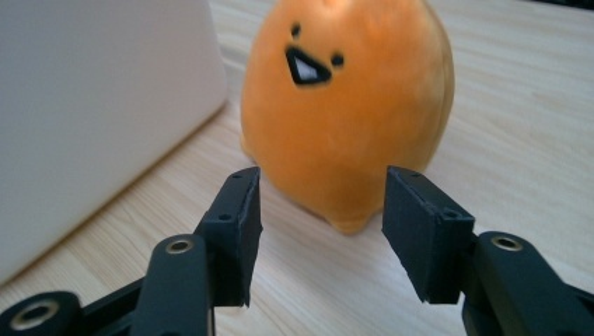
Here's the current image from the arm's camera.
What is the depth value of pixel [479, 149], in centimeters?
Roughly 23.9 centimeters.
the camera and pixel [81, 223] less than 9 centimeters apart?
no
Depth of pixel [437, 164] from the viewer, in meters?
Maybe 0.232 meters.
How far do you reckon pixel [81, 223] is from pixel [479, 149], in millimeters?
Approximately 306 millimeters.
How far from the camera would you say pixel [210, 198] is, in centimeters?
That's 22.7 centimeters.
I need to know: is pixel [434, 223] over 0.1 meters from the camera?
no
